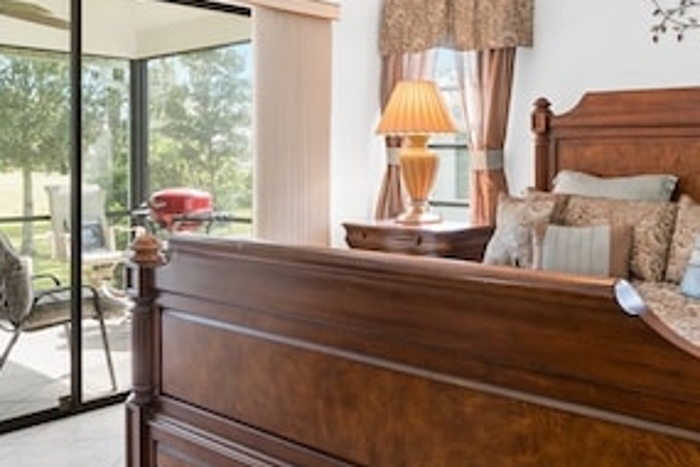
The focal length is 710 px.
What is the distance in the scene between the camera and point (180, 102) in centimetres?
426

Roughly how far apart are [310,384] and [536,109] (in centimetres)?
244

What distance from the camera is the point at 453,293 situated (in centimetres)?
162

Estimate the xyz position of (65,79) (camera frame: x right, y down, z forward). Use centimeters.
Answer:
(-134, -78, 386)

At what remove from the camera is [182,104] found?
4270 millimetres

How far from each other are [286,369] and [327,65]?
2.85 meters

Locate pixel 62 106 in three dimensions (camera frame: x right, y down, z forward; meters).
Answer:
(-1.34, -0.64, 3.87)

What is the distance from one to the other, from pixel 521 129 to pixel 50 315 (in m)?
2.62

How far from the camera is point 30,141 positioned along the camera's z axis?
3.83m

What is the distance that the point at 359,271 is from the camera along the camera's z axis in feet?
6.04

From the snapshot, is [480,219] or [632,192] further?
[480,219]

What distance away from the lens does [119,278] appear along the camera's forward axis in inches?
164

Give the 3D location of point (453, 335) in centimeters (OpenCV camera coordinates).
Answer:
(24, 23, 164)

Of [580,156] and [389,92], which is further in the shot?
[389,92]

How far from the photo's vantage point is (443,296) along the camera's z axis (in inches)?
64.7

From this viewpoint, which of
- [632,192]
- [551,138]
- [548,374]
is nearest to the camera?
[548,374]

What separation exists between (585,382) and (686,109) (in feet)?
7.75

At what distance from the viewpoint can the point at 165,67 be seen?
4.19 m

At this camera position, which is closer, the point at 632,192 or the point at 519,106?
the point at 632,192

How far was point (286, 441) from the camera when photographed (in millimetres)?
2143

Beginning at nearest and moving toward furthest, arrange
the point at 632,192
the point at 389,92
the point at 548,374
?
the point at 548,374 < the point at 632,192 < the point at 389,92

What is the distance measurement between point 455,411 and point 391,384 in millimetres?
208

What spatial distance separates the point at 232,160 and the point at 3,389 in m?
1.55
